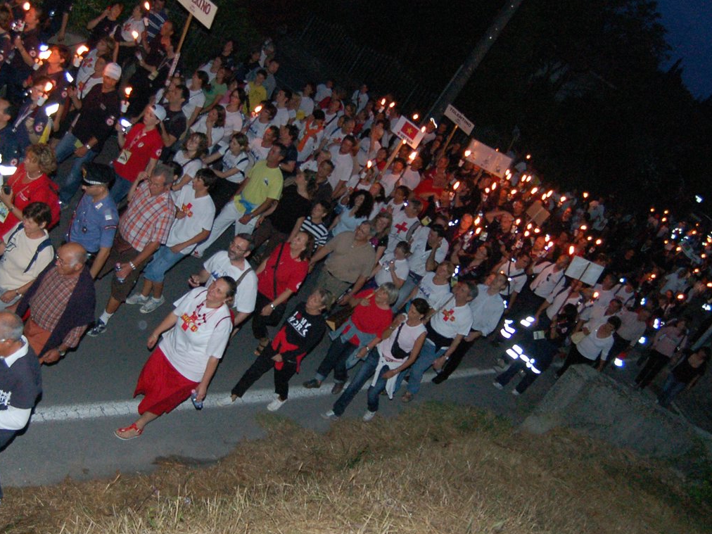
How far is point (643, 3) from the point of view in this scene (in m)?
44.3

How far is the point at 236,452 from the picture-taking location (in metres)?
6.85

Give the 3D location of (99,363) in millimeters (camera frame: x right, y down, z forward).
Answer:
(-2600, 975, 7109)

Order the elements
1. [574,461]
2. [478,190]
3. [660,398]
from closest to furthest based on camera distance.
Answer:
[574,461] → [660,398] → [478,190]

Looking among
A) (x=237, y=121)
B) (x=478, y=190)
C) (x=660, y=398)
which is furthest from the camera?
(x=478, y=190)

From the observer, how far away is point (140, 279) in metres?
8.94

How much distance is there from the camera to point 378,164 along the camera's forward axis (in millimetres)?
13951

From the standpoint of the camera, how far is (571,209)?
78.2 feet

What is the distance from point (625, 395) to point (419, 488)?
446 centimetres

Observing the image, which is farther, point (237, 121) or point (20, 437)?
point (237, 121)

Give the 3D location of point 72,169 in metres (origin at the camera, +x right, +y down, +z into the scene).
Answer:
(-3.68, -1.26, 9.05)

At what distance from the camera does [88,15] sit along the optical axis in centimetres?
1490

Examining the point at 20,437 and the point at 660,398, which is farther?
the point at 660,398

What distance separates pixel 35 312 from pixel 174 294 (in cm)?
345

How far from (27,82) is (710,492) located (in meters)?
9.55

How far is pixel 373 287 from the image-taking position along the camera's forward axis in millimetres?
10034

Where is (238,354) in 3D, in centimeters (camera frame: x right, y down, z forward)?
(-146, 108, 875)

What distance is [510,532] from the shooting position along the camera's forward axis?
226 inches

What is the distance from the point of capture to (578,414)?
31.2ft

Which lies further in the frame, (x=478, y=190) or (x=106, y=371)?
(x=478, y=190)

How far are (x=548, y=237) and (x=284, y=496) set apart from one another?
11844mm

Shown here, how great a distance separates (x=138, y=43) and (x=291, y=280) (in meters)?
6.15

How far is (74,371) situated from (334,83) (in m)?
17.9
